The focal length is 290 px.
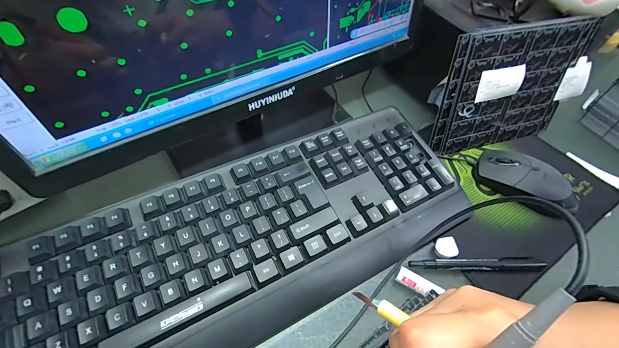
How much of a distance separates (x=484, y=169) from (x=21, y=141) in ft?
1.45

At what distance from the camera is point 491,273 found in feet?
0.95

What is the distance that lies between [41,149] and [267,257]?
7.61 inches

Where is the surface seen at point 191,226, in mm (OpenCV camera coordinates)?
(-105, 47, 258)

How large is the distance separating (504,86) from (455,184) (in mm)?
134

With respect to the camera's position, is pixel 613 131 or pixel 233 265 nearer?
pixel 233 265

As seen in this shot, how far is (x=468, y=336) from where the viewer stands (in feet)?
0.45

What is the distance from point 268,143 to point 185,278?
187mm

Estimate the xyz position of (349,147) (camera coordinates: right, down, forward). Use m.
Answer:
(0.045, -0.030, 0.323)

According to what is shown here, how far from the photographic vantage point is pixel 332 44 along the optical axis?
0.31 meters

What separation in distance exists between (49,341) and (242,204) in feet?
0.54

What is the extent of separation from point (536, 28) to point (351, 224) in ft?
0.97

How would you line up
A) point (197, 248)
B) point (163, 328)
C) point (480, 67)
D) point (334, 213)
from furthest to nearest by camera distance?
point (480, 67) → point (334, 213) → point (197, 248) → point (163, 328)

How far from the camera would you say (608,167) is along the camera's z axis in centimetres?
43.9

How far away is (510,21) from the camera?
342mm

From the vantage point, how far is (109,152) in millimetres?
248

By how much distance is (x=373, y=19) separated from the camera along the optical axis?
328 millimetres

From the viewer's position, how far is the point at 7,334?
0.20 m

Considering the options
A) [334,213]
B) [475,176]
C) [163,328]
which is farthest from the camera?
[475,176]

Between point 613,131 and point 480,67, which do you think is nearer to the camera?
point 480,67

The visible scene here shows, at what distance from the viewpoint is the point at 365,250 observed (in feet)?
0.91

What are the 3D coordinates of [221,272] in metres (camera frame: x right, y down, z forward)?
(-0.074, 0.083, 0.243)

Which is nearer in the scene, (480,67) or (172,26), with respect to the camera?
(480,67)
